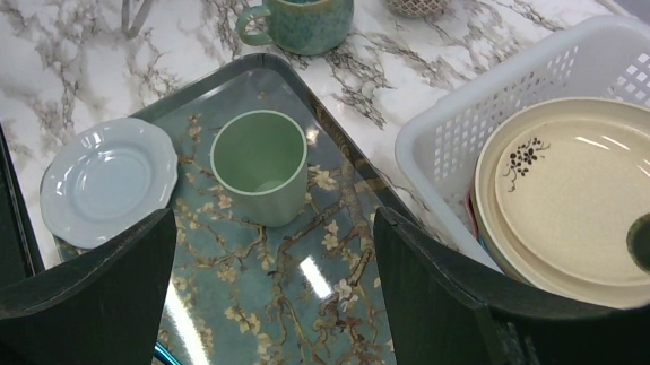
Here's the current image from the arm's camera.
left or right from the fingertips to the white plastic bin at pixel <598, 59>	Right.
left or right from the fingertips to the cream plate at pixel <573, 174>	Right.
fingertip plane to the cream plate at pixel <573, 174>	15.4 cm.
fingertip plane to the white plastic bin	25.3 cm.
